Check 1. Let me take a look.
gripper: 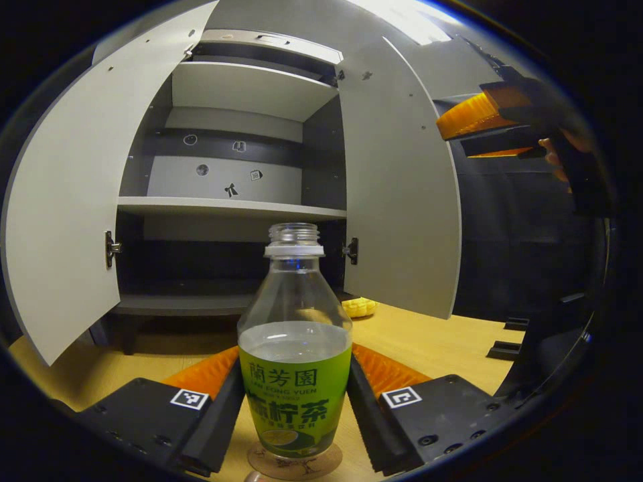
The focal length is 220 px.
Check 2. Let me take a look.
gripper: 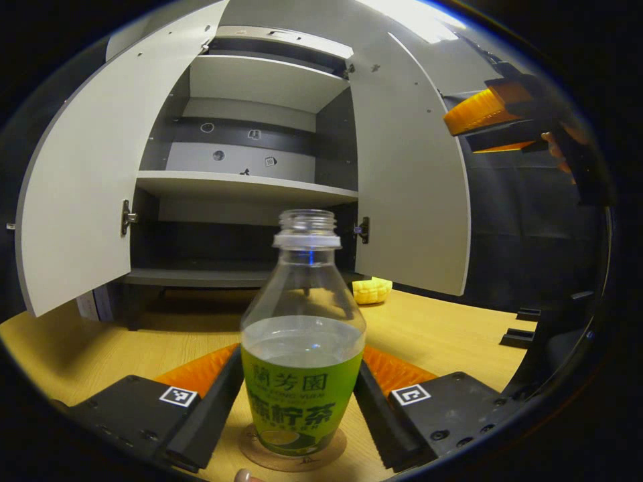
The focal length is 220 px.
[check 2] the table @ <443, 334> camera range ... 15.7 in
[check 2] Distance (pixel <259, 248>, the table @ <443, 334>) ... 22.4 in
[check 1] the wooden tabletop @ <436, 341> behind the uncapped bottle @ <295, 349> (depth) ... 14.0 in
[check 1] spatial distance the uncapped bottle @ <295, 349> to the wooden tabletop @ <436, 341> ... 20.9 in
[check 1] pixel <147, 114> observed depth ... 10.4 in
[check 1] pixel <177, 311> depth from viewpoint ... 11.0 in
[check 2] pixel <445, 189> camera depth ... 11.5 in
